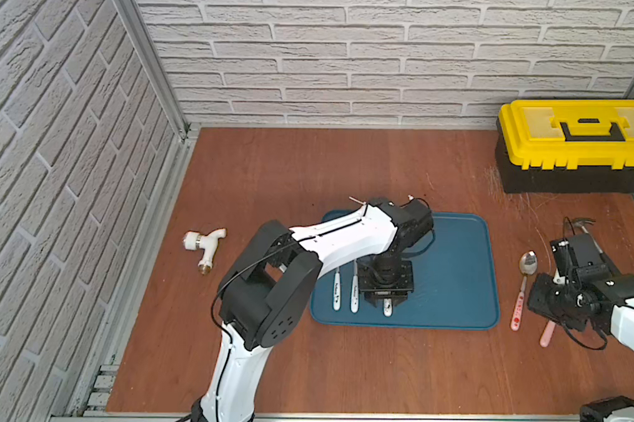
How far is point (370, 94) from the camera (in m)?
1.183
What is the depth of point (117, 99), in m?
0.972
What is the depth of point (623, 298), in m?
0.590
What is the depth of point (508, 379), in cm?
83.5
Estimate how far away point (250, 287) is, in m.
0.541
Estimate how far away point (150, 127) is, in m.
1.120
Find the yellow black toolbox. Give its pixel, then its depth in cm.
(546, 145), 97.2 cm
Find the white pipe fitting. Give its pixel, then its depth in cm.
(192, 240), 97.3 cm
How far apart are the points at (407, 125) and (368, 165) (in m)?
0.184
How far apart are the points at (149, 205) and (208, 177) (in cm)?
16.1
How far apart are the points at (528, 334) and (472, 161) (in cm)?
44.6
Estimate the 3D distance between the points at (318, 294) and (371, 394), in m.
0.214
